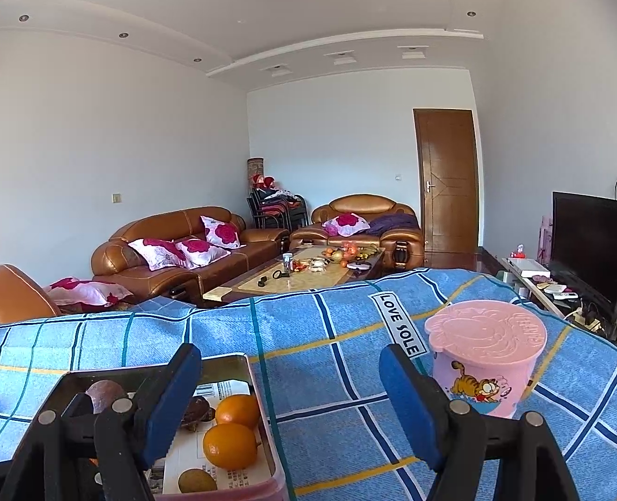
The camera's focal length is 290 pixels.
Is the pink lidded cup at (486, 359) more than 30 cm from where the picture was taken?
No
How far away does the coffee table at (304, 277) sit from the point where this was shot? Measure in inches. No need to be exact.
66 in
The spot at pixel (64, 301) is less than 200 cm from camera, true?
Yes
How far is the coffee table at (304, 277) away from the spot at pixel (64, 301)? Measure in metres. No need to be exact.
1.32 m
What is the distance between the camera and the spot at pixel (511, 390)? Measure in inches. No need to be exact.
6 in
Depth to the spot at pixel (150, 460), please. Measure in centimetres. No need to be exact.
5 cm
